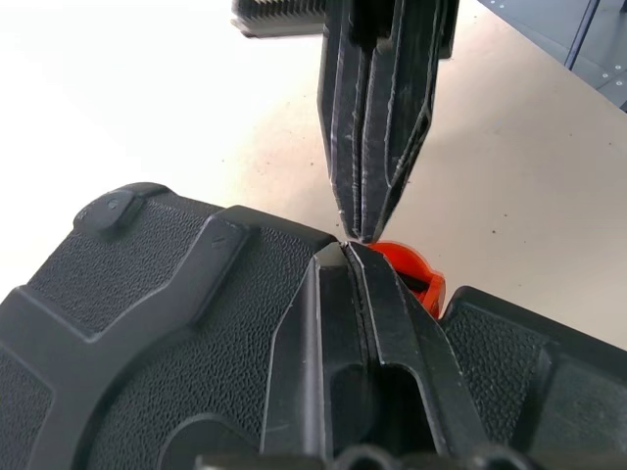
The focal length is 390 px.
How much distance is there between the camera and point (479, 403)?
0.273ft

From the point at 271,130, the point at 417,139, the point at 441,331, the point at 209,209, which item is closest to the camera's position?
the point at 441,331

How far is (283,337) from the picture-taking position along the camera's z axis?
0.219 feet

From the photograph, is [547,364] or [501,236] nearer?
[547,364]

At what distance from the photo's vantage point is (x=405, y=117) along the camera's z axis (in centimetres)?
8.9

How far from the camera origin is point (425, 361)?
5.9 centimetres

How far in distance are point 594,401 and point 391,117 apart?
7.4 cm

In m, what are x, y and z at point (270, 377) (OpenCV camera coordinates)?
(-0.006, 0.022, 0.061)

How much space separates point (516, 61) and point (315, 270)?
17.9 cm

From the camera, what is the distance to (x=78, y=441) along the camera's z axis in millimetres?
97

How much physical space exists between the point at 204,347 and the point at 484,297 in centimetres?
7.3

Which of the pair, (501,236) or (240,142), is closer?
(501,236)

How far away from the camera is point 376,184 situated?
0.09m

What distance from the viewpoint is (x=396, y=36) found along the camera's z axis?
8.8 cm

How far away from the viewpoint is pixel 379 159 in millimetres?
90

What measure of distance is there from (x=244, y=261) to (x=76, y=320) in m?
0.06

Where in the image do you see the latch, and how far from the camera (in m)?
(407,269), 0.109 m

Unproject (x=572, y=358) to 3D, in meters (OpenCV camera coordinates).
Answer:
(0.057, 0.026, 0.082)
